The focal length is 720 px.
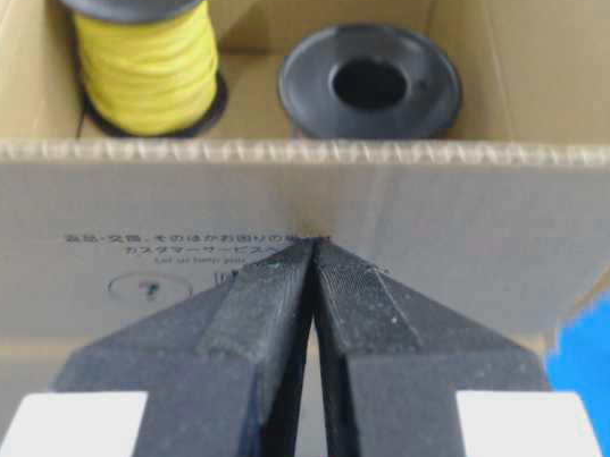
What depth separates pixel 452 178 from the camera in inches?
4.94

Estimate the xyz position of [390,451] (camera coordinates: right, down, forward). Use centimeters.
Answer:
(0.8, 2.1, 6.6)

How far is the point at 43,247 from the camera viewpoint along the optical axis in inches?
5.54

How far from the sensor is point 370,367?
77 millimetres

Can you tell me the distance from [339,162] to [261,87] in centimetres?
29.1

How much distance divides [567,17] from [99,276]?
17.3cm

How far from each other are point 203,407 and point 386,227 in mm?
76

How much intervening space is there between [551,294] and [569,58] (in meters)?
0.101

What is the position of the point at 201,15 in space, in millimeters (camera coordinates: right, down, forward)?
(-49, -100, 341)

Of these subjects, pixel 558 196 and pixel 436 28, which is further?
pixel 436 28

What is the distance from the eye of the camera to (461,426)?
0.226 ft

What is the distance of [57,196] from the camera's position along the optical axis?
127 millimetres

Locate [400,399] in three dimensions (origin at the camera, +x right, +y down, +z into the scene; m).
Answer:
(0.010, 0.017, 0.072)

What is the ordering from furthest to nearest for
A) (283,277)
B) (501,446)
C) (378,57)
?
(378,57), (283,277), (501,446)

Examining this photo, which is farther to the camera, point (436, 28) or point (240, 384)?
point (436, 28)

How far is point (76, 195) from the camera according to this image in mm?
126

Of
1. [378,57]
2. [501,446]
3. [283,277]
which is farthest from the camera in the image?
[378,57]

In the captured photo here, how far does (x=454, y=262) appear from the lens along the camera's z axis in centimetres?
16.6

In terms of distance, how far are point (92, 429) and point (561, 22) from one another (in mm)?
219

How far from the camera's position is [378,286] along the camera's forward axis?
4.46 inches

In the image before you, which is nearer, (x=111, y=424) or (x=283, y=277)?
(x=111, y=424)

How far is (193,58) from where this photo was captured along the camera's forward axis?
1.136 feet

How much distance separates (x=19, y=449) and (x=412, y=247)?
0.110m
